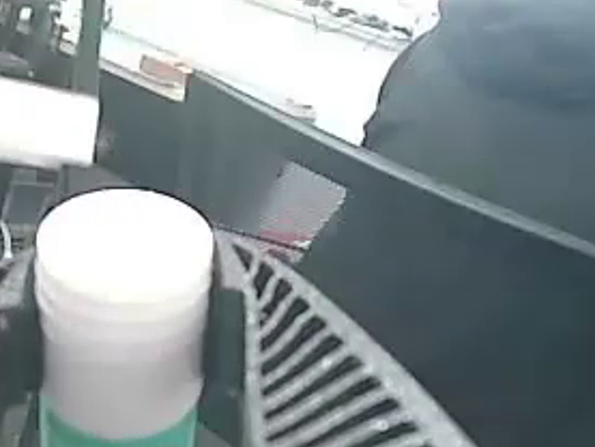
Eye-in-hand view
Operator: What's the distance from my viewpoint to the surface at x=226, y=355? Measure in centimeters. Answer in a sentence.
Robot: Relative to the camera, the surface at x=226, y=355 sits at a depth of 12.3 centimeters.
Operator: what depth is the glue stick seen at x=119, y=338 at
Measure in centimeters. Answer in a sentence.
Robot: The glue stick seen at x=119, y=338 lies at roughly 11.7 centimeters from the camera.
Operator: Find the real distance, not the image one, between the surface at x=84, y=375 and the glue stick seen at x=119, y=338. Measure in centimeters. Answer in a sentence.
Robot: Between the surface at x=84, y=375 and the glue stick seen at x=119, y=338, the distance is 0.8 centimeters.
Operator: How far does the surface at x=447, y=235 lie from the point of view of this shot? Measure in centimeters. Answer in a sentence.
Robot: From the viewpoint of this photo, the surface at x=447, y=235 is 76.0 centimeters away.
